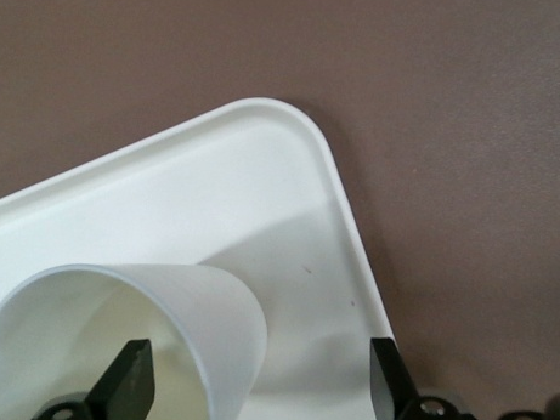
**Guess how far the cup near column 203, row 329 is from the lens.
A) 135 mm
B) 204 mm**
A) 135 mm

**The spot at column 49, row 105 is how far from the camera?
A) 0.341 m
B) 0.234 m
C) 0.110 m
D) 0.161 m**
B) 0.234 m

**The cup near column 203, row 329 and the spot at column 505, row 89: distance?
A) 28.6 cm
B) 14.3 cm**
B) 14.3 cm

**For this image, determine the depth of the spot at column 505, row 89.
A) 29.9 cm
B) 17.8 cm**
B) 17.8 cm

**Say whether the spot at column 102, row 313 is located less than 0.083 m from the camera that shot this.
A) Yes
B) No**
B) No

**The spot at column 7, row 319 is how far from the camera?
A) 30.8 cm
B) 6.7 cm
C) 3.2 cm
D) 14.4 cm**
D) 14.4 cm

